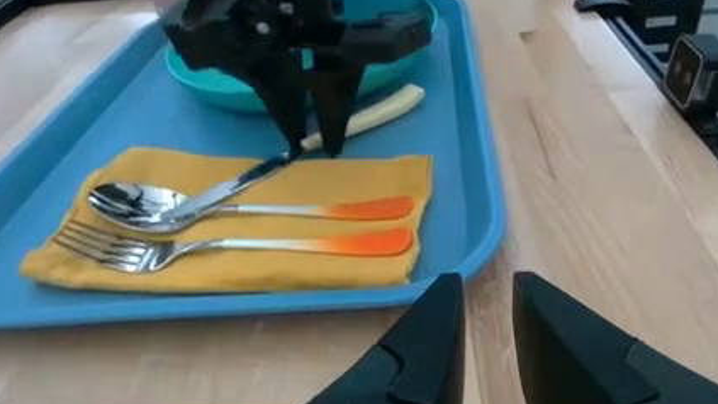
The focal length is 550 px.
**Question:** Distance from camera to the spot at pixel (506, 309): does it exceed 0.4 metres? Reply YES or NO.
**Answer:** NO

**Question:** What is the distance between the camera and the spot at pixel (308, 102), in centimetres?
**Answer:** 44.3 centimetres

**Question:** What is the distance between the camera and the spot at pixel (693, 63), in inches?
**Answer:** 14.4 inches

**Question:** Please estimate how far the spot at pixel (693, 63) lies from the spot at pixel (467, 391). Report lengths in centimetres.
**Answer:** 29.3 centimetres

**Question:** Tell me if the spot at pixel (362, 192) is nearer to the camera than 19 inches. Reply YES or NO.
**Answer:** YES

